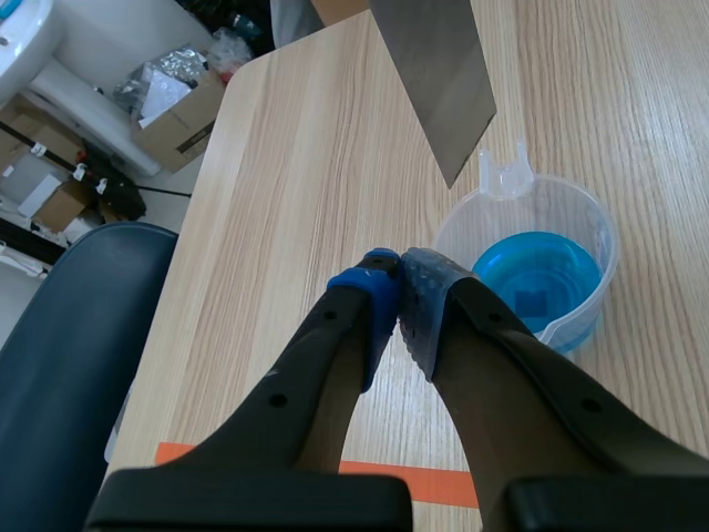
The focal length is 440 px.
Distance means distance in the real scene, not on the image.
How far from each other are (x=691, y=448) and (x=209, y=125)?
1975mm

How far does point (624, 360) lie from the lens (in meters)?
0.255

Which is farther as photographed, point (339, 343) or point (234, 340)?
point (234, 340)

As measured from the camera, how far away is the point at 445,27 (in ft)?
0.492

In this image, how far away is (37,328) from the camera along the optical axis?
46.3 cm

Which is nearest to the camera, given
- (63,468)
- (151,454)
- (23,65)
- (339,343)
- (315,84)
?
(339,343)

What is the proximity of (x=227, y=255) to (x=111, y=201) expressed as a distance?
164.7 centimetres

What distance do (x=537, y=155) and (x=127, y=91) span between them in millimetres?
2080

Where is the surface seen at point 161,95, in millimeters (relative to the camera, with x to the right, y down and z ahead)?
(-833, -753, 1827)

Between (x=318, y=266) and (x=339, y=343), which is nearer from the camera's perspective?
(x=339, y=343)

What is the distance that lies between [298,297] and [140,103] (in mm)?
1940

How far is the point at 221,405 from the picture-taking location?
383 millimetres

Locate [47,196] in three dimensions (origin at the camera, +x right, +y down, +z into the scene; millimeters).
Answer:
(-1243, -309, 1721)

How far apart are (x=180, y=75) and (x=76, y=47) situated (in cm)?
41.3

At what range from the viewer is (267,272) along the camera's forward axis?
427mm

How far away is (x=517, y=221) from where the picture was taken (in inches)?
10.50

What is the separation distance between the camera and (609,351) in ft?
0.856

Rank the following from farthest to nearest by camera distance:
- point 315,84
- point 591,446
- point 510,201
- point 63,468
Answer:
1. point 315,84
2. point 63,468
3. point 510,201
4. point 591,446

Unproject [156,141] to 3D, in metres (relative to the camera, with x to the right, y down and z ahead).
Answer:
(-0.866, -0.570, 1.859)

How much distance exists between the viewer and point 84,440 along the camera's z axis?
46.9 centimetres

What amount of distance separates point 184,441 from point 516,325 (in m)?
0.374

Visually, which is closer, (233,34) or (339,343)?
(339,343)

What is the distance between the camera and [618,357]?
0.257 m
